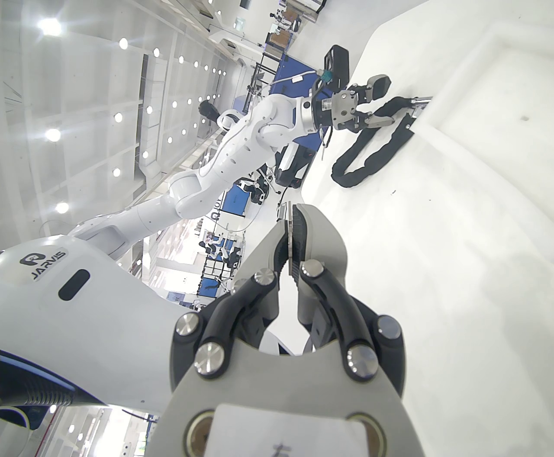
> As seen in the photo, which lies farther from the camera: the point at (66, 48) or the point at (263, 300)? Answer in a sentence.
Out of the point at (66, 48) and the point at (263, 300), the one further from the camera is the point at (66, 48).
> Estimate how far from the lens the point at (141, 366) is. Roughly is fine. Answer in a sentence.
The camera's distance to the point at (141, 366) comes out to 0.4 metres.
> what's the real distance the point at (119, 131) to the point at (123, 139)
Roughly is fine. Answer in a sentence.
The direct distance between the point at (119, 131) and the point at (123, 139) works out to 0.2 metres.
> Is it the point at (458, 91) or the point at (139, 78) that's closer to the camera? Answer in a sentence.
Comparing the point at (458, 91) and the point at (139, 78), the smaller distance from the camera belongs to the point at (458, 91).
